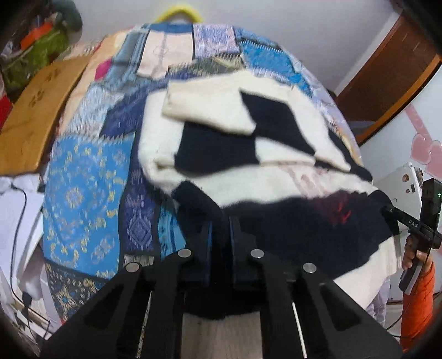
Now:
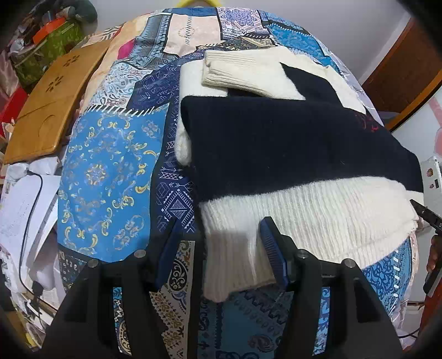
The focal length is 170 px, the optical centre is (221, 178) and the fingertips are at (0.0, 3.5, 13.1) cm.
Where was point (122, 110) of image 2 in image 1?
[95, 136]
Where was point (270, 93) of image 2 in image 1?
[223, 125]
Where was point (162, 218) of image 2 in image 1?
[128, 239]
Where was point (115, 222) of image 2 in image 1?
[91, 240]
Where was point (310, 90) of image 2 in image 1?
[266, 116]
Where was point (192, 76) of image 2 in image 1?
[154, 108]
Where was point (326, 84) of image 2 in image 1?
[285, 109]
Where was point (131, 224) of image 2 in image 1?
[105, 242]
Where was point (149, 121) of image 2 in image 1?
[118, 150]
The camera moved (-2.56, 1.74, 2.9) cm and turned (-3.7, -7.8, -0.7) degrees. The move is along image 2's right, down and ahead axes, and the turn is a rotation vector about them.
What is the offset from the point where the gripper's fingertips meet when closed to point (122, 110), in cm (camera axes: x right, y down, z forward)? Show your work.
Same point in image 1: (95, 136)
Lens distortion: too large to triangulate
Depth by eye ≈ 20.8 cm
Right of the camera ≈ -14.9 cm
Down from the camera ≈ -10.2 cm
Offset = (right, down, depth) - fingertips = (-14.9, -10.2, 20.8) - (0.0, 3.5, 13.1) = (-14.9, -13.7, 7.7) cm
If I closed now, would that point be between the fingertips? no
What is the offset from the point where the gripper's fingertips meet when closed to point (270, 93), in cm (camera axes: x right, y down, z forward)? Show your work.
Same point in image 1: (223, 125)
Lens distortion: too large to triangulate
Depth by eye ≈ 17.3 cm
Right of the camera ≈ 5.6 cm
Down from the camera ≈ -9.8 cm
Offset = (right, down, depth) - fingertips = (5.6, -9.8, 17.3) - (0.0, 3.5, 13.1) = (5.6, -13.3, 4.2) cm
If I closed now, would that point be between the fingertips? no
